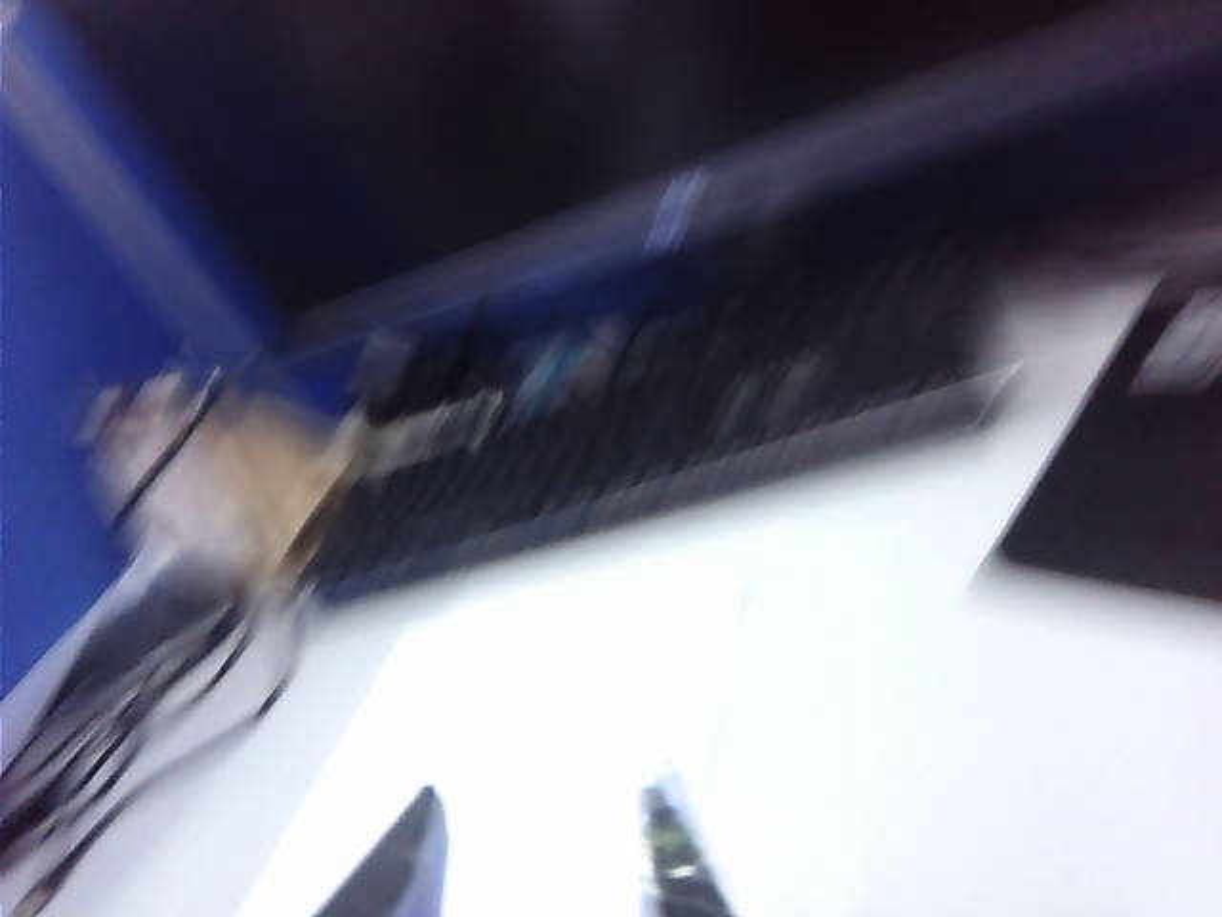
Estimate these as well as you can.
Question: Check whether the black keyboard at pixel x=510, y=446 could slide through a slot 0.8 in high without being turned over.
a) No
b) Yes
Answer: a

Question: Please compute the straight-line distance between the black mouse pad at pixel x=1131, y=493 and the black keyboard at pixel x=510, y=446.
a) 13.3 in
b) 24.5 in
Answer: a

